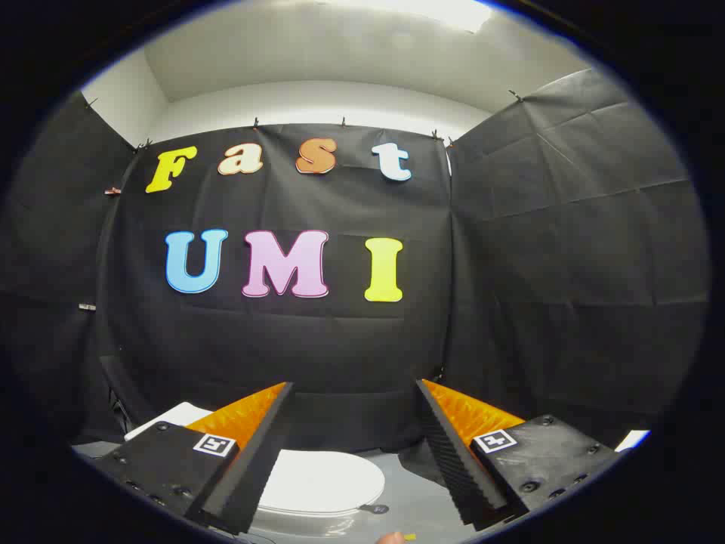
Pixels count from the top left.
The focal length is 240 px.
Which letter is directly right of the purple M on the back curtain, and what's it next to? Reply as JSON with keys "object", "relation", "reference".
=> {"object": "yellow letter I", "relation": "next to", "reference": "purple letter M"}
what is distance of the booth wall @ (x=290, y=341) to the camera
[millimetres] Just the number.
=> 947
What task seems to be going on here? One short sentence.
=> An open gripper is over a work surface in a curtained booth, but no specific task is clear yet.
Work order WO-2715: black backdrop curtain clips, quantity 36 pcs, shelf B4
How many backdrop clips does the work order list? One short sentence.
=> The work order lists 36 pcs of backdrop curtain clips.
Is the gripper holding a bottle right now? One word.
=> No
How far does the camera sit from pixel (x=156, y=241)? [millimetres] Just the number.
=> 850
